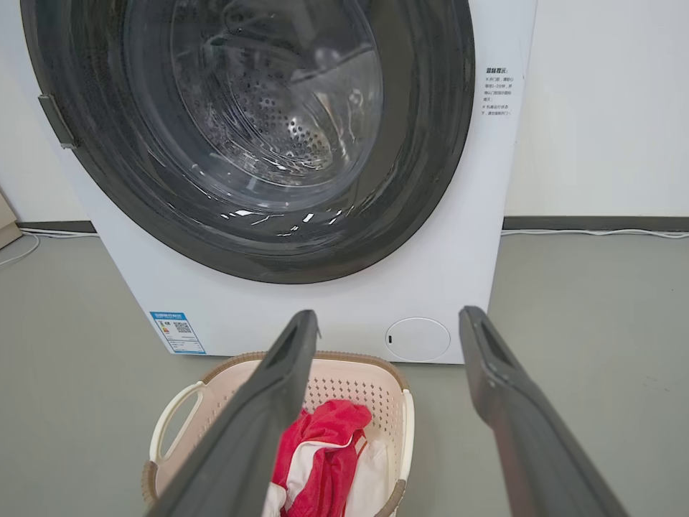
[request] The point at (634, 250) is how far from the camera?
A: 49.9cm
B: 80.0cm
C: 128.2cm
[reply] B
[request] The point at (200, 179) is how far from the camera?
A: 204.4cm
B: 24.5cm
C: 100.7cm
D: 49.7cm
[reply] D
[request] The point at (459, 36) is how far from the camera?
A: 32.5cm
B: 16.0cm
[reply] A
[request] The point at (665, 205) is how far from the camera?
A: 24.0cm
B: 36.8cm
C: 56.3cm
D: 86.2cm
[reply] D
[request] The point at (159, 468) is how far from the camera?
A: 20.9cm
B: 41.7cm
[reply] B
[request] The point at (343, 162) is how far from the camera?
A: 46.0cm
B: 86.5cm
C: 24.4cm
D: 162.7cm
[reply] A
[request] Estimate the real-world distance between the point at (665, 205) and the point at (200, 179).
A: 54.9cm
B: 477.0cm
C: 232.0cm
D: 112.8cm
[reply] D
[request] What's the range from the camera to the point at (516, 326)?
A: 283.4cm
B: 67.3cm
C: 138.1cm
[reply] B
